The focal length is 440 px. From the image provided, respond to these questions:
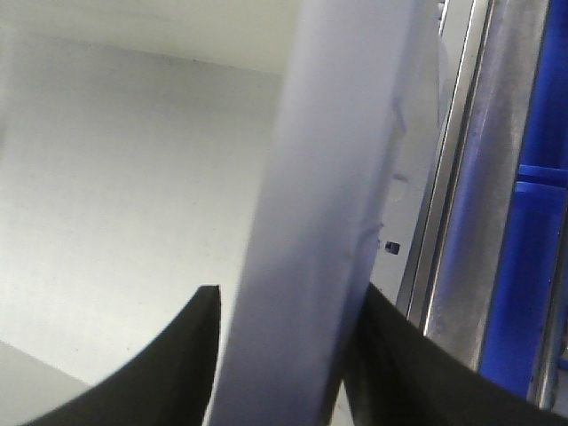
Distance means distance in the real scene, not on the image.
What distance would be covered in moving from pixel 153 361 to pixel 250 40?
19.6 centimetres

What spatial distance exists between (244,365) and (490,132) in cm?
27.9

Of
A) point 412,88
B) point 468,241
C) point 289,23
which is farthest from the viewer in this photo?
point 468,241

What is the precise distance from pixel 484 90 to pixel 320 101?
0.275 m

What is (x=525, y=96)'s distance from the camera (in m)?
0.300

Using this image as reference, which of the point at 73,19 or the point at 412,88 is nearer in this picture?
the point at 412,88

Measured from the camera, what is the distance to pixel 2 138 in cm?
35.7

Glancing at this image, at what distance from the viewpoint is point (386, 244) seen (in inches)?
10.52

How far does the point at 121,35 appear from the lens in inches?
11.78

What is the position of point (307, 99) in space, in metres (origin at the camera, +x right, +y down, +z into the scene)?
(0.004, -0.017, 0.077)

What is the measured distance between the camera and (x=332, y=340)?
0.086m

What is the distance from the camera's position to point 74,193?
328 mm

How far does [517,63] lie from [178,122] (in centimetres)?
23.9

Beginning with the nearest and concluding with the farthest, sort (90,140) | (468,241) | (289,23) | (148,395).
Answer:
(148,395)
(289,23)
(468,241)
(90,140)

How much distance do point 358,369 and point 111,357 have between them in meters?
0.236

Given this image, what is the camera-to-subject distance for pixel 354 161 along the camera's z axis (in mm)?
79

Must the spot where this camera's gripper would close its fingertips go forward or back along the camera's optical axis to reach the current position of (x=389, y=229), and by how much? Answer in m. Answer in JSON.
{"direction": "forward", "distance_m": 0.147}

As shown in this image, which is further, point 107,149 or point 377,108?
point 107,149

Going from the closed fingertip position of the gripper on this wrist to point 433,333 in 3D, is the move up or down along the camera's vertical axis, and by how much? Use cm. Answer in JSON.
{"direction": "down", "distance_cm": 5.7}

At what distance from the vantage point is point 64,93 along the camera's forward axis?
0.346 m

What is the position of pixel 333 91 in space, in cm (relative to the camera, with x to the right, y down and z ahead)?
(0.8, -1.9, 7.7)

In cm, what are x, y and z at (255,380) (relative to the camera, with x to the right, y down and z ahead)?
(-0.6, 3.4, 8.3)

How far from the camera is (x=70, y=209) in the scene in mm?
329

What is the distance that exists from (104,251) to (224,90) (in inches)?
5.66

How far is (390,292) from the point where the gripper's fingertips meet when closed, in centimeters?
16.1

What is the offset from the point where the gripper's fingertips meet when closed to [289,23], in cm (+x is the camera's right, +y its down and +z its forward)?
(0.2, -10.4, 6.4)
